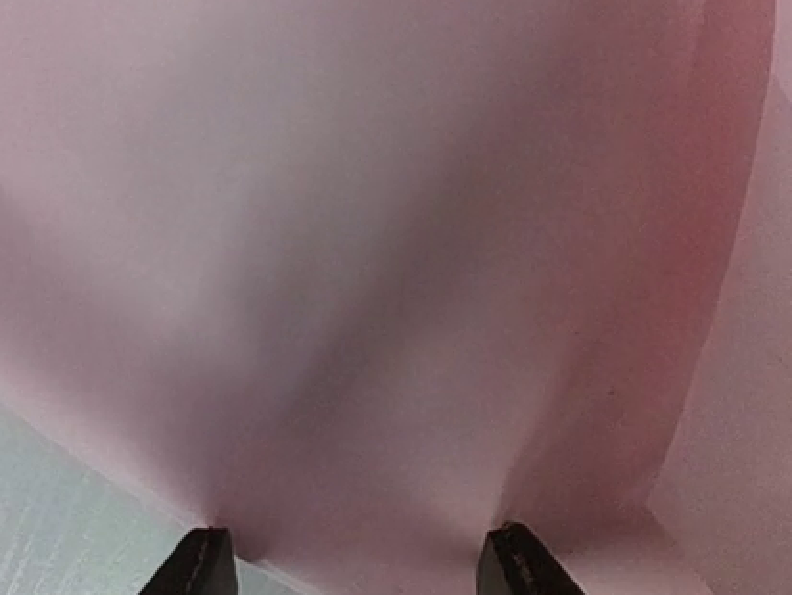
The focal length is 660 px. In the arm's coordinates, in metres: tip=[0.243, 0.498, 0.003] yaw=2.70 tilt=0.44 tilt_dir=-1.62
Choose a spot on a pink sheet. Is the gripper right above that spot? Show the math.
Pink sheet: pixel (417, 156)
Where the gripper would land: (372, 545)
Error right in the image ≈ 0.007 m
Error up in the image ≈ 0.061 m
Image right, in the arm's axes = (cos(yaw), sin(yaw)) = (cos(2.70), sin(2.70)) = (-0.904, 0.427)
Image up, in the arm's axes = (-sin(yaw), cos(yaw)) = (-0.427, -0.904)
Move = error right · image right + error up · image up = 0.007 · (-0.904, 0.427) + 0.061 · (-0.427, -0.904) = (-0.032, -0.052) m
Goal = tip + move = (0.243, 0.498) + (-0.032, -0.052) = (0.211, 0.446) m
Length of the move = √((-0.032)² + (-0.052)²) = 0.061 m
Lined up (within 0.02 m)? 0.061 ≥ 0.02, so no
